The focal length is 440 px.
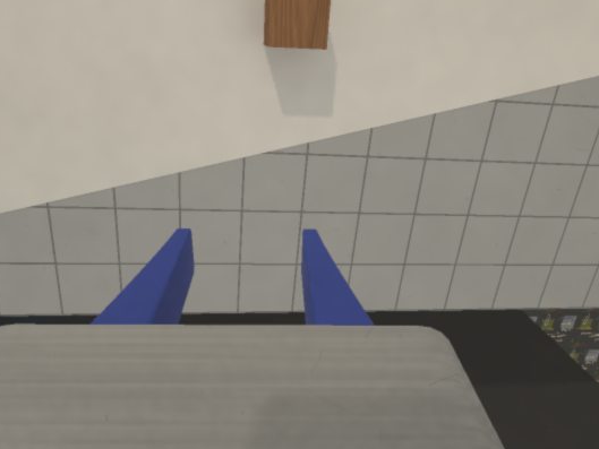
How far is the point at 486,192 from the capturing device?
330 millimetres

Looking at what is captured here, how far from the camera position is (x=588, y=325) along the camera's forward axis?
5.294 ft

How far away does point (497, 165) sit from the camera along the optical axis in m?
0.322

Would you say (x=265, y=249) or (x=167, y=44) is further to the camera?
(x=265, y=249)

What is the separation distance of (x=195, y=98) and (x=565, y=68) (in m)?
0.247

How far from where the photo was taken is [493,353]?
0.801 m

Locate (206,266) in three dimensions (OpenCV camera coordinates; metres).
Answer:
(-0.068, 0.030, 0.319)

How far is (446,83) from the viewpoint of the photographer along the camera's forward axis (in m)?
0.290

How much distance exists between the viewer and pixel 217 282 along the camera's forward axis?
1.068ft

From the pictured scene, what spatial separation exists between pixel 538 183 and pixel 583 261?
91mm

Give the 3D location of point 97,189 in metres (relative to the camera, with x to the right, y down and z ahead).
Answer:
(-0.132, -0.023, 0.282)

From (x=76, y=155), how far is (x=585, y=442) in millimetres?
742

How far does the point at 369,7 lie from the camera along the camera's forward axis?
26.2cm

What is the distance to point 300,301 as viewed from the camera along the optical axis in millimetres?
344

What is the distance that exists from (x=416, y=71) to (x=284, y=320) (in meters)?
0.621
